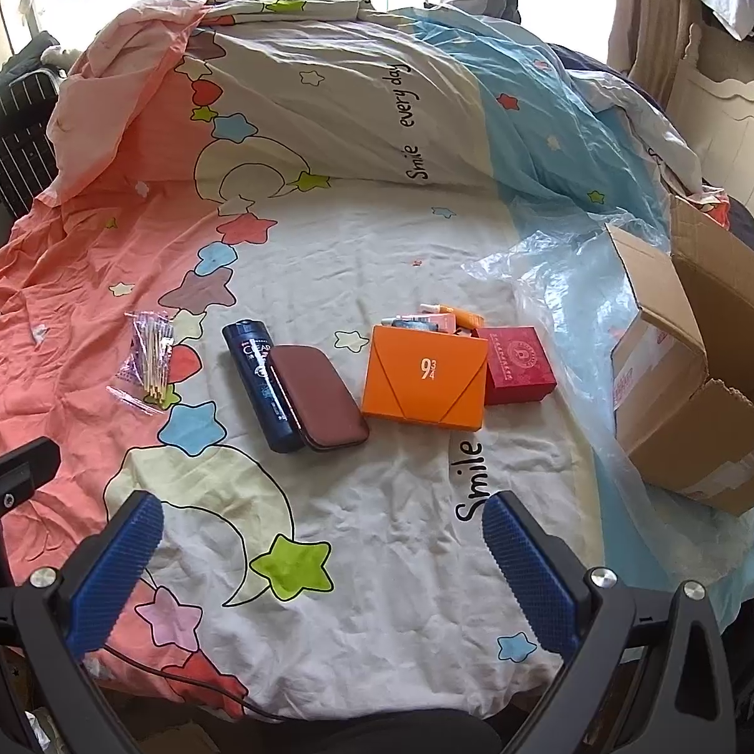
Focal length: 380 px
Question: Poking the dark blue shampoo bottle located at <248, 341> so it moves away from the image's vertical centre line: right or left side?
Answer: right

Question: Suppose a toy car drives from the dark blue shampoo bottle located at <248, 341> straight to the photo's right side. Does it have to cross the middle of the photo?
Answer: yes

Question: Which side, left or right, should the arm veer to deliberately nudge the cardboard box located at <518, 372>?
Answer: right

